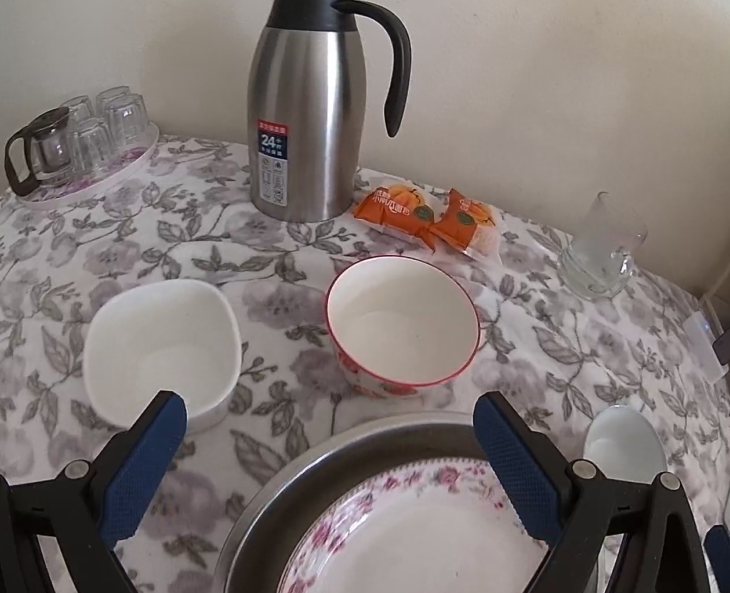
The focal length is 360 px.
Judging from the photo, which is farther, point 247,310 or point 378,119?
point 378,119

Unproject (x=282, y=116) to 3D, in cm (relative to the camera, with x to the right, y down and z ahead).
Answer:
(-7.5, -17.2, 30.2)

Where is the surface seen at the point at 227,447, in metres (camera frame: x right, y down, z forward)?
(-0.095, 0.107, 0.221)

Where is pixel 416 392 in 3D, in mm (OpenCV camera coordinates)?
(34, 62, 223)

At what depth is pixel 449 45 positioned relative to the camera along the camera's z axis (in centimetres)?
36.4

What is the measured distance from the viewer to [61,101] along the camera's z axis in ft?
1.53

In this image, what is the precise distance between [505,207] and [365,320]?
1.128 feet

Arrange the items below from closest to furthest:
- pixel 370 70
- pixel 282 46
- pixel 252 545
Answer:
pixel 252 545 → pixel 282 46 → pixel 370 70

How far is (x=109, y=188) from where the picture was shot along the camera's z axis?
15.24 inches

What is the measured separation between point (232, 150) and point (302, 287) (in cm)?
30.5

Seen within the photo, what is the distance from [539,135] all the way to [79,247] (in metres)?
0.61

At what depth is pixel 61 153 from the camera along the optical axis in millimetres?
358

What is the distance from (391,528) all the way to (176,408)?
0.15m

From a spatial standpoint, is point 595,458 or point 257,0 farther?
point 257,0

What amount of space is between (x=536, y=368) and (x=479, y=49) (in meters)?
0.38

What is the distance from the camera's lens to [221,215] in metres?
0.38

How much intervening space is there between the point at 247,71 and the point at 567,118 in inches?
18.34

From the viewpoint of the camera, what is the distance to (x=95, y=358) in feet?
0.61

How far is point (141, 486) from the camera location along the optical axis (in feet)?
0.22

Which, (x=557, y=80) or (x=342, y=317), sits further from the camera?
(x=557, y=80)

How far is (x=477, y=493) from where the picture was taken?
0.19 metres

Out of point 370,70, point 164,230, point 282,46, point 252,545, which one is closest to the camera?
point 252,545

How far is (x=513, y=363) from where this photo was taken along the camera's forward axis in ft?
1.01
